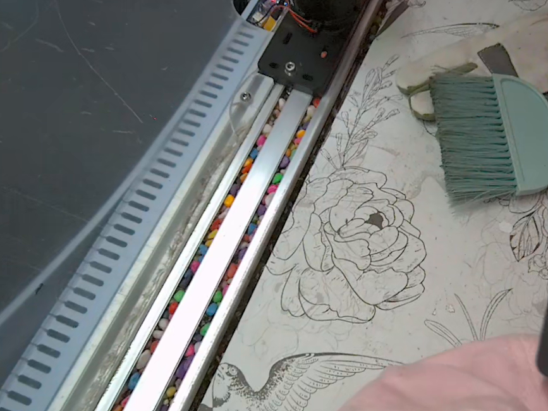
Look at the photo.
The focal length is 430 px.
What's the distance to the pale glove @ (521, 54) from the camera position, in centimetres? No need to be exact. 40 centimetres
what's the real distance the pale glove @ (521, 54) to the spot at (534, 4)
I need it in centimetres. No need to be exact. 9 centimetres
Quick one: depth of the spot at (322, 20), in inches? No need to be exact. 17 inches
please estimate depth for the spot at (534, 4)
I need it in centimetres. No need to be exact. 44 centimetres
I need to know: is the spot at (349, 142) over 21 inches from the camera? no
